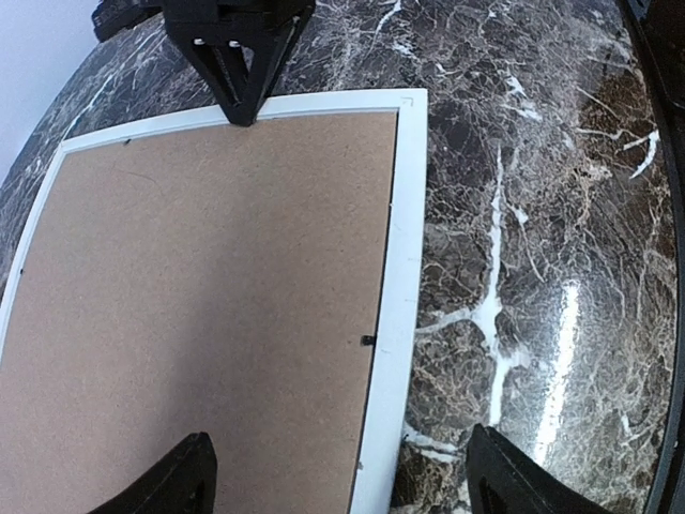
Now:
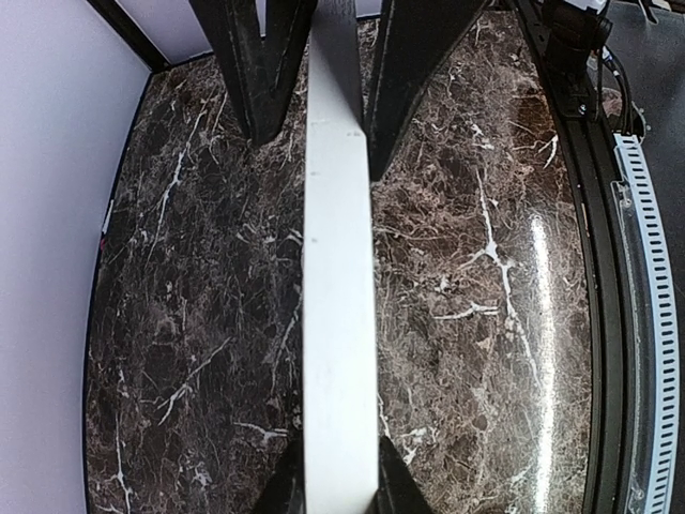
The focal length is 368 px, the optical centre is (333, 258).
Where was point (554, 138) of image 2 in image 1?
[654, 135]
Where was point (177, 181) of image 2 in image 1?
[91, 106]
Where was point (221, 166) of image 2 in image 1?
[134, 92]
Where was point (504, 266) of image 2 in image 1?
[505, 359]
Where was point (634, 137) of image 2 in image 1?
out of view
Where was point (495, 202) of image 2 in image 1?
[521, 217]
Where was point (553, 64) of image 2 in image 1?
[659, 29]
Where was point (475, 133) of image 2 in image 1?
[512, 90]
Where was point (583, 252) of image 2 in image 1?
[675, 368]
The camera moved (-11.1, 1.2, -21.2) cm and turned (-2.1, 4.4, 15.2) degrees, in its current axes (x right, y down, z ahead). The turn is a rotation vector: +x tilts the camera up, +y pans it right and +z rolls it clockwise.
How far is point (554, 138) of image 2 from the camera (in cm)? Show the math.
In image 1: (654, 135)
Lens distortion: too large to triangulate
Depth ≈ 39.5 cm
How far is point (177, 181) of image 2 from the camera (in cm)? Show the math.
In image 1: (91, 106)
Lens distortion: too large to triangulate
Depth ≈ 53.1 cm
